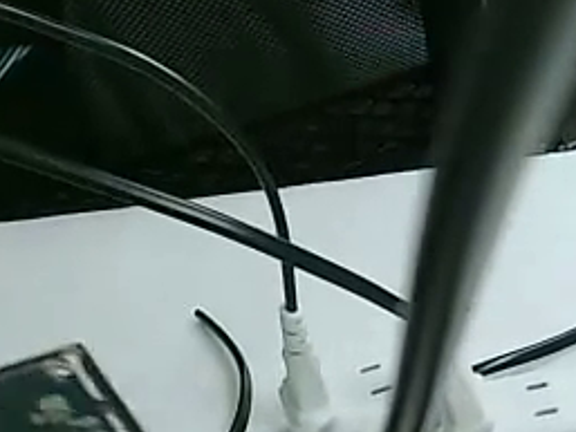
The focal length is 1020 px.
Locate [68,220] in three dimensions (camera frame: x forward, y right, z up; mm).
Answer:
(486, -101, -3)

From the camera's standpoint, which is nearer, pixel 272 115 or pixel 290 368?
pixel 290 368

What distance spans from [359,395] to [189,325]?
0.09m

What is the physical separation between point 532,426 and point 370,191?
18.5cm

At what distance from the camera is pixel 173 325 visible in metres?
0.40

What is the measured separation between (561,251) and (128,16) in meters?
0.37

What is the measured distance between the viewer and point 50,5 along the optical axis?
0.66 metres

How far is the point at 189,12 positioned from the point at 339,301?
325 millimetres

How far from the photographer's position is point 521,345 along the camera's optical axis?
1.144 feet

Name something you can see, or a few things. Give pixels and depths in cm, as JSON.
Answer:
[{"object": "sockets", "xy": [545, 428], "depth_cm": 28.9}]

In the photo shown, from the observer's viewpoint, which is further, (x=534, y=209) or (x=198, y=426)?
(x=534, y=209)

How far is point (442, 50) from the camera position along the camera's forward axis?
66.3cm

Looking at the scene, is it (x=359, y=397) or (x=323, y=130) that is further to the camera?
(x=323, y=130)

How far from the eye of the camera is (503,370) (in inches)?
13.47

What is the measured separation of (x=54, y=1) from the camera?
2.170 feet

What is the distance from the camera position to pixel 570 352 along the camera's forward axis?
34.2cm

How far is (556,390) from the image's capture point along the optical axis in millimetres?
300

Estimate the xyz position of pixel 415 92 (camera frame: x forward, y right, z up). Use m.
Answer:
(0.705, 0.088, 0.084)
